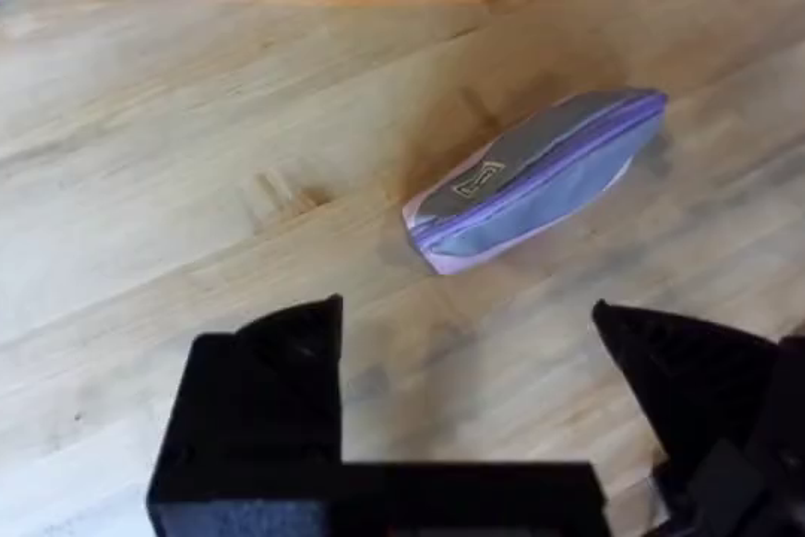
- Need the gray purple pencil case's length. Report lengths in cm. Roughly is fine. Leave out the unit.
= 21
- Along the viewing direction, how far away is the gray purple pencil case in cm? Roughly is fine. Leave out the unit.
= 38
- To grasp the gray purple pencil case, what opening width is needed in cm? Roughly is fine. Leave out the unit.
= 8
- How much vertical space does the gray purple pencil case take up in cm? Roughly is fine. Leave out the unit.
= 9
